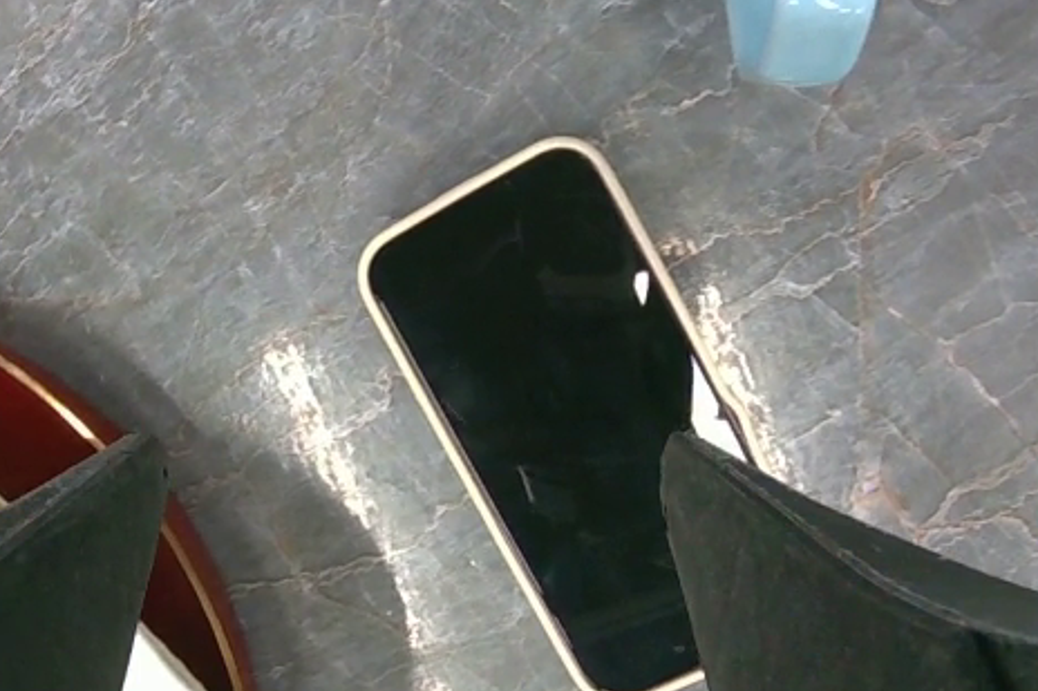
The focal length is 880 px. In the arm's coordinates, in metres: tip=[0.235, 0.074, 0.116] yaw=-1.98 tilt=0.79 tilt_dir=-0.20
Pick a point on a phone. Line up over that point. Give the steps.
Phone: at (524, 303)
Where the gripper would land: (483, 374)
Gap right in the image ≈ 0.012 m
Gap up in the image ≈ 0.020 m
Image right, in the arm's axes = (cos(yaw), sin(yaw)) = (cos(-1.98), sin(-1.98)) = (-0.398, -0.917)
Image up, in the arm's axes = (-sin(yaw), cos(yaw)) = (0.917, -0.398)
Move = gap right · image right + gap up · image up = 0.012 · (-0.398, -0.917) + 0.020 · (0.917, -0.398) = (0.014, -0.019) m
New position = tip + move = (0.235, 0.074) + (0.014, -0.019) = (0.249, 0.055) m
Length of the move = √(0.014² + (-0.019)²) = 0.024 m
Already lined up (within 0.02 m)? 0.024 ≥ 0.02, so no
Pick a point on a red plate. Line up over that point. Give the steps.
Red plate: at (3, 414)
Where the gripper would land: (483, 374)
Gap right in the image ≈ -0.150 m
Gap up in the image ≈ -0.016 m
Image right, in the arm's axes = (cos(yaw), sin(yaw)) = (cos(-1.98), sin(-1.98)) = (-0.398, -0.917)
Image up, in the arm's axes = (-sin(yaw), cos(yaw)) = (0.917, -0.398)
Move = gap right · image right + gap up · image up = -0.150 · (-0.398, -0.917) + (-0.016) · (0.917, -0.398) = (0.045, 0.144) m
New position = tip + move = (0.235, 0.074) + (0.045, 0.144) = (0.280, 0.218) m
Length of the move = √(0.045² + 0.144²) = 0.151 m
Already lined up (within 0.02 m)? 0.151 ≥ 0.02, so no
